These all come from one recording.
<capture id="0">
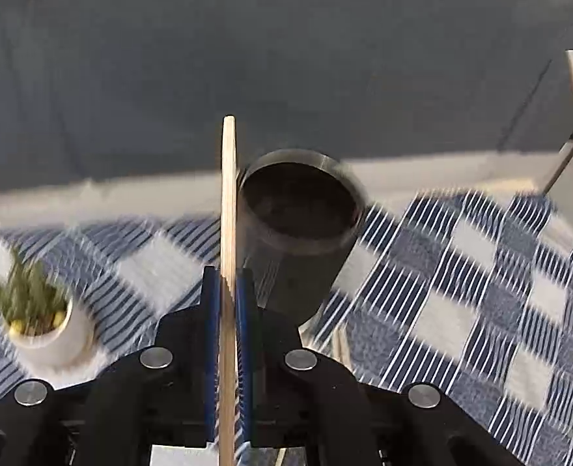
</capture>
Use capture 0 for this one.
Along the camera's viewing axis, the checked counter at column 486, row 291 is 19 inches out.
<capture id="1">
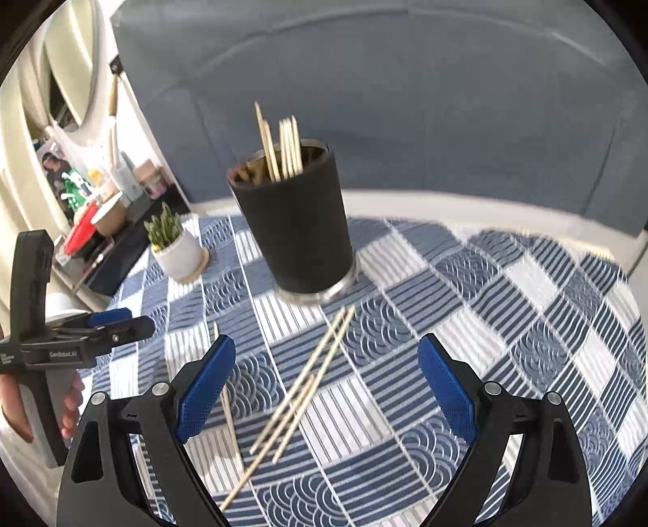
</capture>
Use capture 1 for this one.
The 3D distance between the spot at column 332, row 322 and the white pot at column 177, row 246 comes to 10 inches.
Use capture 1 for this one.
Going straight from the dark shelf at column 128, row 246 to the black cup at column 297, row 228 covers 19 inches.
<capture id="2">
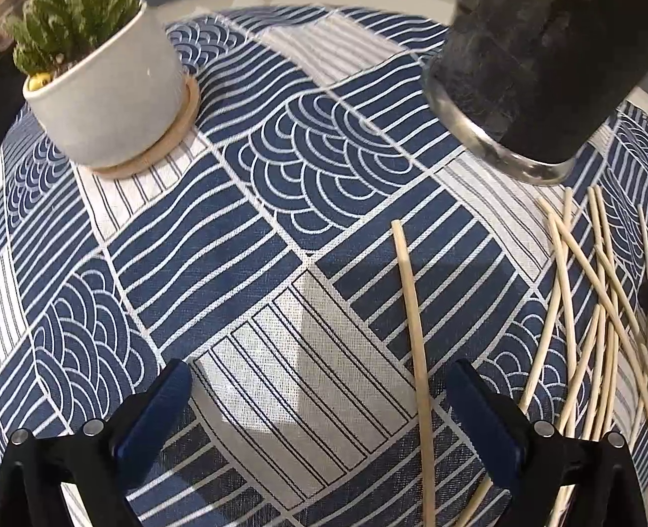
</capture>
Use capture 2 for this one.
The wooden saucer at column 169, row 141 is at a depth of 5 inches.
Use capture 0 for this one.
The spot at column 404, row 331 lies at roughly 17 inches from the camera.
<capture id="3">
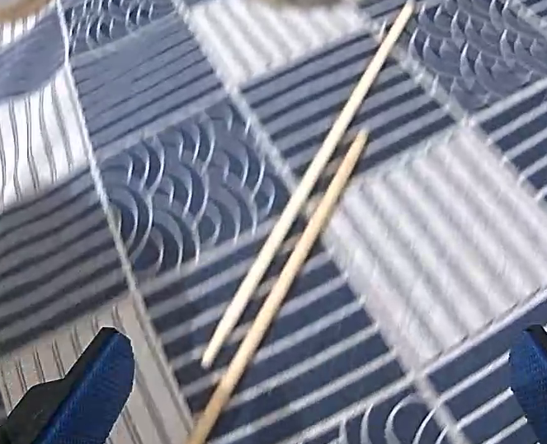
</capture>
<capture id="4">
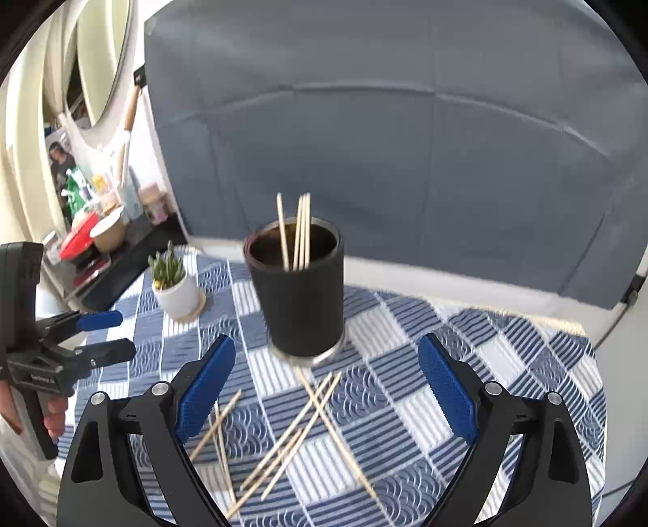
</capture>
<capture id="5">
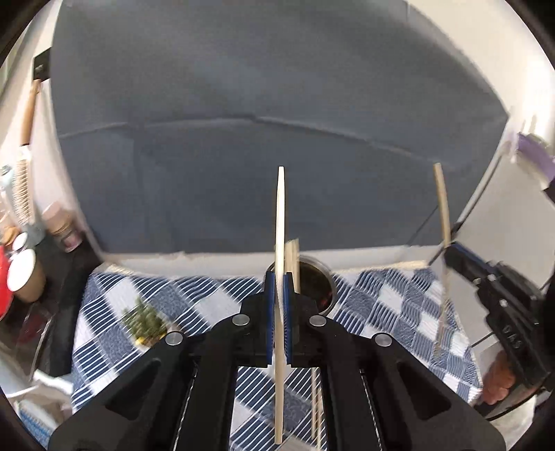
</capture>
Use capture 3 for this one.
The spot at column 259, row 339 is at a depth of 7 inches.
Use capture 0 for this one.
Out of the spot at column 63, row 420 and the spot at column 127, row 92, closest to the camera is the spot at column 63, row 420.
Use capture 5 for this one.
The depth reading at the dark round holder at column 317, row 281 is 13 inches.
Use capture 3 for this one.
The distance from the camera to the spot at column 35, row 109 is 10 inches.
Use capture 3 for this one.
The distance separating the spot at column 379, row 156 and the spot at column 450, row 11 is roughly 4 inches.
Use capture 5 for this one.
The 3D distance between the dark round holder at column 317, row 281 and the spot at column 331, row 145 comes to 9 inches.
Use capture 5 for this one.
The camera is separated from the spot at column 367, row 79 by 10 inches.
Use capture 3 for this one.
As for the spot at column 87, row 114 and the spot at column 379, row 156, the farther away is the spot at column 87, row 114.
